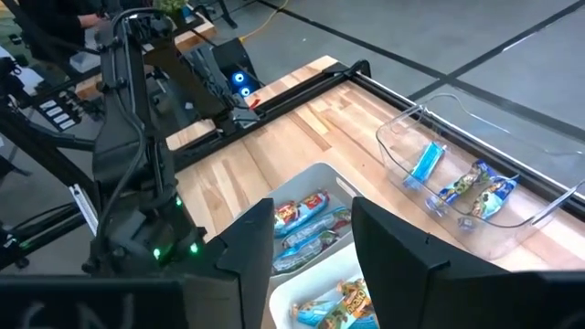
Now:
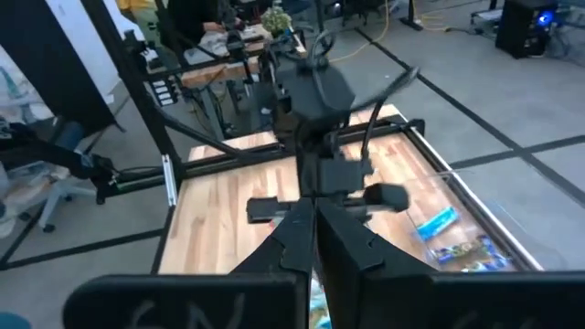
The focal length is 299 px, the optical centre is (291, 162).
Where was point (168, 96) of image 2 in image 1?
[66, 117]
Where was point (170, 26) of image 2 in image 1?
[37, 32]
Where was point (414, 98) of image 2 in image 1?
[337, 53]
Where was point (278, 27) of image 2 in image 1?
[175, 7]
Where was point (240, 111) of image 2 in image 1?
[163, 114]
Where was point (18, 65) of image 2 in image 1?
out of view
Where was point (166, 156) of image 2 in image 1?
[76, 187]
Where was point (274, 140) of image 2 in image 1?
[209, 128]
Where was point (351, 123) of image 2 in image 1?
[290, 84]
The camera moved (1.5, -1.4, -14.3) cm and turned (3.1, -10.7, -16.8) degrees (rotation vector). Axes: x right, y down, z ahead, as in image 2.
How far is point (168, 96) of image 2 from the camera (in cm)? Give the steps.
In image 1: (66, 117)
Lens distortion: small
Without the rotation = (66, 117) rotated by (-3.1, 10.7, 16.8) degrees = (162, 89)
Parallax in y = 89 - 96 = -7 px, too small to triangulate
Depth ≈ 191.4 cm
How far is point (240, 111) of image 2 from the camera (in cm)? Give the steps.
In image 1: (163, 114)
Lens distortion: small
Without the rotation = (163, 114) rotated by (-3.1, 10.7, 16.8) degrees = (240, 108)
Parallax in y = 108 - 111 = -3 px, too small to triangulate
Depth ≈ 289.2 cm
